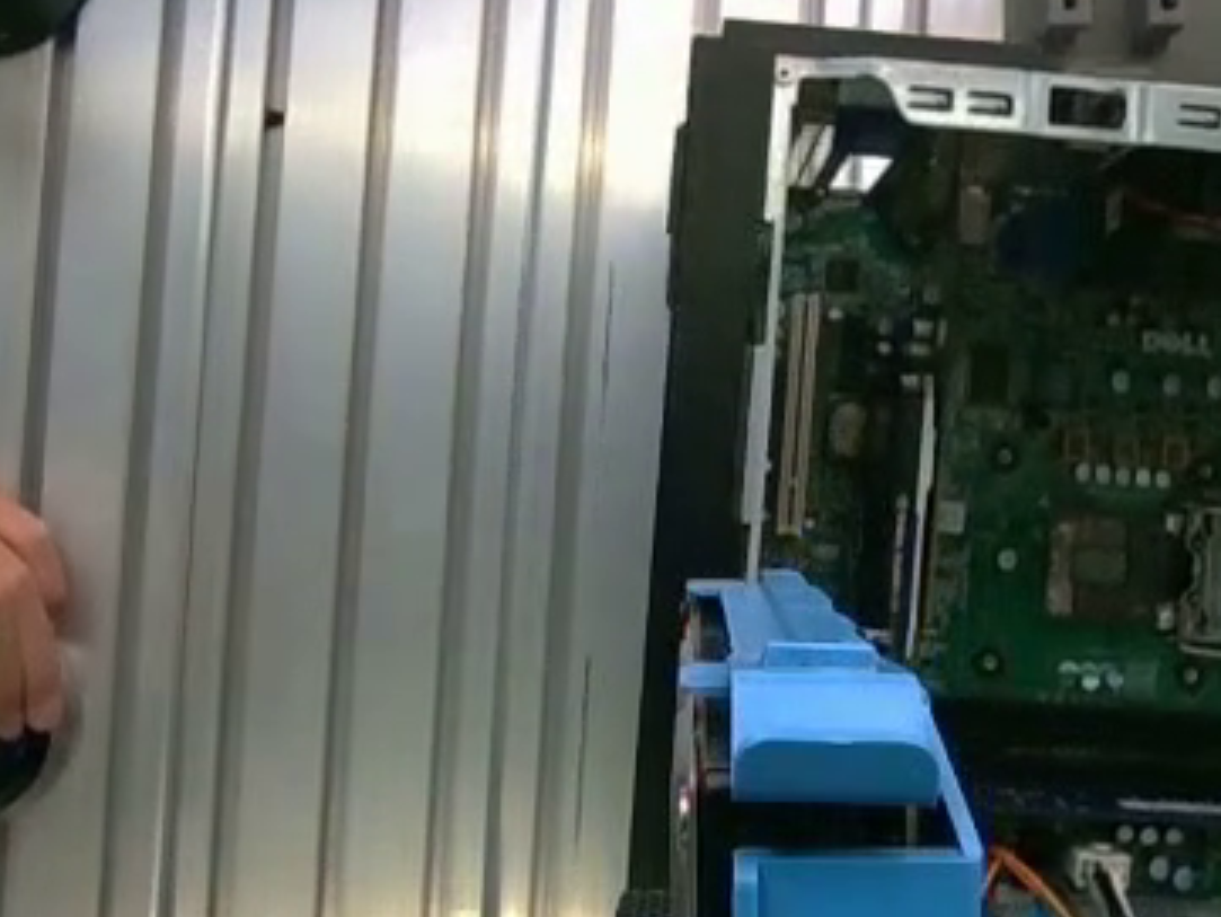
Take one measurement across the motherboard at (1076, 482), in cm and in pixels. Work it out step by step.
Real size ≈ 21.5 cm
Opposite edges: (1055, 836), (1093, 215)
Size in the image = √((1093 − 1055)² + (836 − 215)²) = 622 px
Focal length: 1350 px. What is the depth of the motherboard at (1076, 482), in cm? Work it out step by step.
Distance from the camera = focal length × real size ÷ size in the image = 1350 × 21.5 ÷ 622 = 46.7 cm
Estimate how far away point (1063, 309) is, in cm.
49.1
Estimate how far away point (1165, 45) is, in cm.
50.3
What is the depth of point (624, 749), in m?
0.50
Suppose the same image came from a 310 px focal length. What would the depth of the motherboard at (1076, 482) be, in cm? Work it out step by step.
Distance from the camera = focal length × real size ÷ size in the image = 310 × 21.5 ÷ 622 = 10.7 cm
